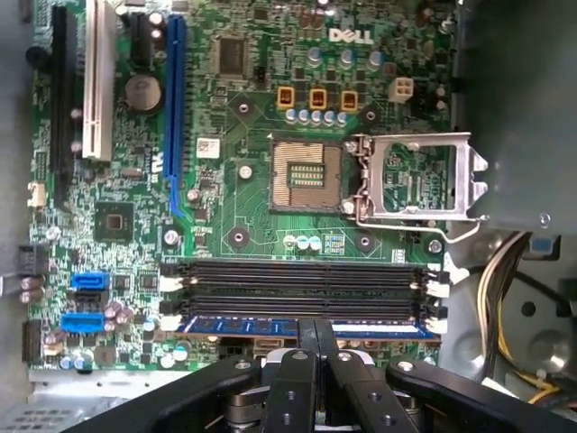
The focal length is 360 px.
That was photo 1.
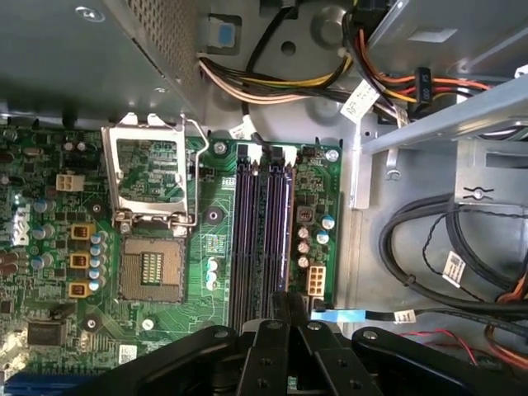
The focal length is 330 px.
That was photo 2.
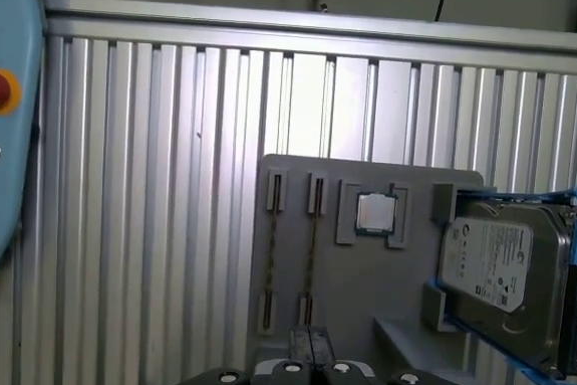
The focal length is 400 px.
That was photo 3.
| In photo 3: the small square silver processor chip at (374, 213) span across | 3.3 centimetres |
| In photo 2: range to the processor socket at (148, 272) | 21.0 centimetres |
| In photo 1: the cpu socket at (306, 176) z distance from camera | 21.1 centimetres |
